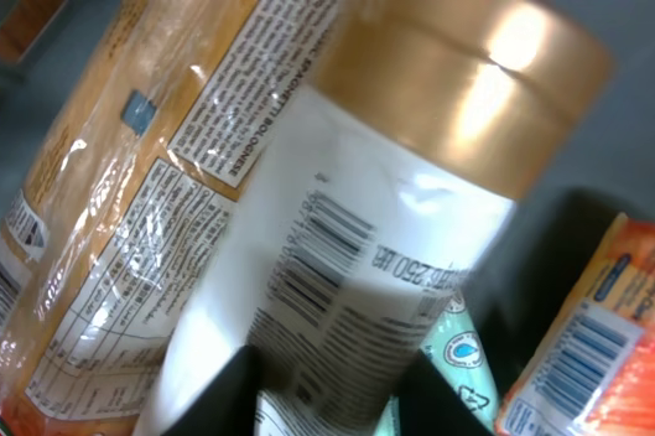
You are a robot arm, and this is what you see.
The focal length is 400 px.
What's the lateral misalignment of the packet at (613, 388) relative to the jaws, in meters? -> Right: 0.074 meters
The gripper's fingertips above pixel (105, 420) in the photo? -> Yes
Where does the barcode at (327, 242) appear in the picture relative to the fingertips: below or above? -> Above
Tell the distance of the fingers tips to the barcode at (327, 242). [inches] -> 1.5 inches
